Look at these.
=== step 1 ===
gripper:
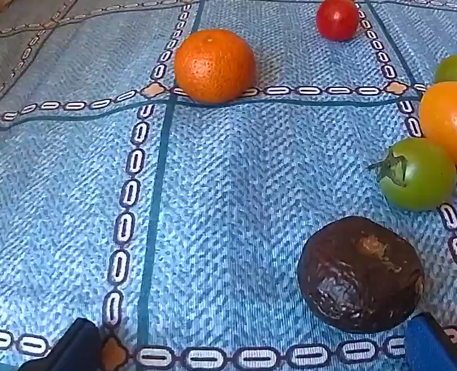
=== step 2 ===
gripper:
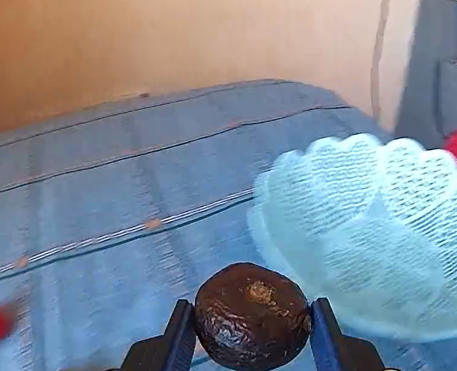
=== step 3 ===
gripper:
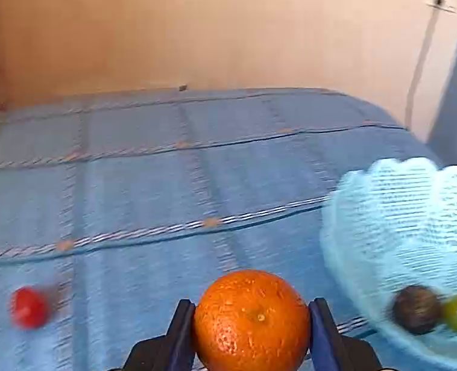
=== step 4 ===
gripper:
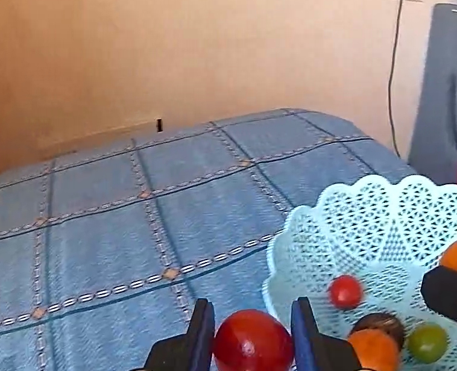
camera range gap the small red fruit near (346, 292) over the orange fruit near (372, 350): 2.9 in
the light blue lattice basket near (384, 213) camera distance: 12.5 in
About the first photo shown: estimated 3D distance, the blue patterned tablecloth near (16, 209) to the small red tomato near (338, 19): 8.0 in
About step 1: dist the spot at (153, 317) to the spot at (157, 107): 4.1 in
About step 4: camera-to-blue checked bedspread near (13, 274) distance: 12.5 in
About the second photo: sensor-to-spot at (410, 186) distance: 12.6 in
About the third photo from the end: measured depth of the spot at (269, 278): 4.8 in
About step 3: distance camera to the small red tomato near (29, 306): 8.3 in
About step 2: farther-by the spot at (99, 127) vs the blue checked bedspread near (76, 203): 5.3 in
